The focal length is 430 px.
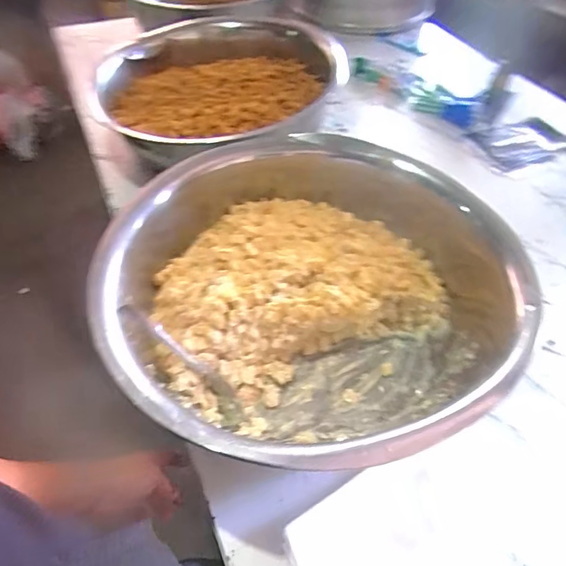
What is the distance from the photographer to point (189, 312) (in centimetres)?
60.2

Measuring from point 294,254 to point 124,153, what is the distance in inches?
22.02

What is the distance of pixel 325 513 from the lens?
520 millimetres

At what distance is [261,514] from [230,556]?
0.055m

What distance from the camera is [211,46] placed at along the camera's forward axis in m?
1.191

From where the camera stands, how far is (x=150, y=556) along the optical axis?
0.223 m

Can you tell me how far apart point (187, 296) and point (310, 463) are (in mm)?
300

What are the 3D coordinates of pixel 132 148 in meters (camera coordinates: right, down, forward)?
(-0.339, -0.303, 0.979)

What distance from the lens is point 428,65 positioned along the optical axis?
4.707ft

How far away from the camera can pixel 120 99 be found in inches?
39.39

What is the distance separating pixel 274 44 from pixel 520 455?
1.127 metres

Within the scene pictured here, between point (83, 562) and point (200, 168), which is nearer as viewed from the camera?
point (83, 562)

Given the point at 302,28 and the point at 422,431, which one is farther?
the point at 302,28

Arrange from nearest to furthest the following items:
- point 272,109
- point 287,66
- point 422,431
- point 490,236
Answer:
point 422,431 < point 490,236 < point 272,109 < point 287,66

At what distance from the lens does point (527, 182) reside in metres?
0.984

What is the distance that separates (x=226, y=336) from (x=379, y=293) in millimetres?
234

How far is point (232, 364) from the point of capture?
615 millimetres

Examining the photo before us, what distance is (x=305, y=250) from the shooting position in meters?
0.683

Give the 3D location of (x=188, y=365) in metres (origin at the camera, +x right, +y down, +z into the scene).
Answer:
(-0.122, 0.107, 0.562)

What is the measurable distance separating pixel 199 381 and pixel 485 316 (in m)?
0.416

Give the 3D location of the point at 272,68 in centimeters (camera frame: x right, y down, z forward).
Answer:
(-2.5, -52.6, 106.6)

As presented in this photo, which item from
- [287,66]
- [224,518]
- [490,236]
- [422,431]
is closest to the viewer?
[422,431]

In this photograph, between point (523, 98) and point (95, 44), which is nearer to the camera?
point (523, 98)
